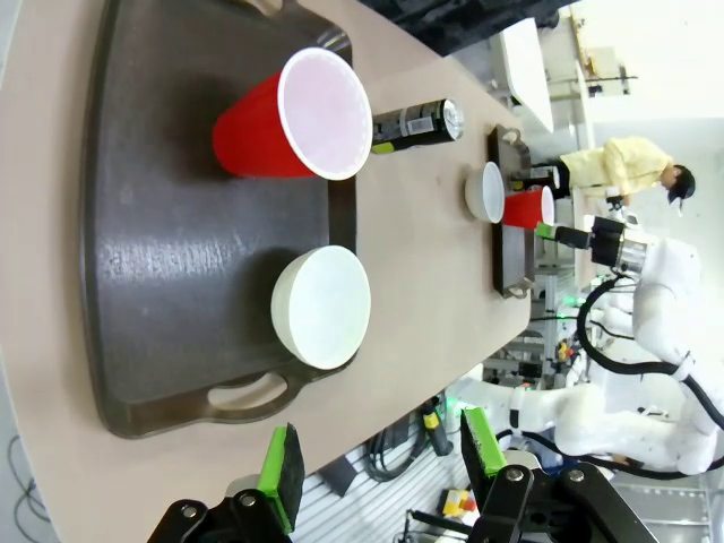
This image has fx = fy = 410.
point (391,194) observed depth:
57.0 centimeters
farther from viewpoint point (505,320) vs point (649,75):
Point (649,75)
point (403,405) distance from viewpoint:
61.1 centimeters
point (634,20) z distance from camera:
263.1 centimeters
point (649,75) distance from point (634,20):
57.6 centimeters
